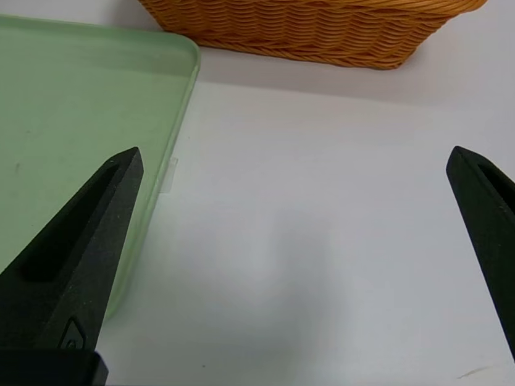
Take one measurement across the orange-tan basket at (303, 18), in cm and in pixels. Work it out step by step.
True span ≈ 24.8 cm
Edges: (148, 10), (469, 10)
Apparent span = 469 - 148 = 321 px
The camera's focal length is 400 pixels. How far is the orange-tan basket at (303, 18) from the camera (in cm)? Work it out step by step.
Depth = focal length · true span / apparent span = 400 · 24.8 / 321 = 30.9 cm
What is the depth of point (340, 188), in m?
0.29
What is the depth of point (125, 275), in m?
0.24
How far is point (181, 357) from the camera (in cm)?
21.5
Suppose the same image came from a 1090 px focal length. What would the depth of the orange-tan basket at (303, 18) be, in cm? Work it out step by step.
Depth = focal length · true span / apparent span = 1090 · 24.8 / 321 = 84.2 cm
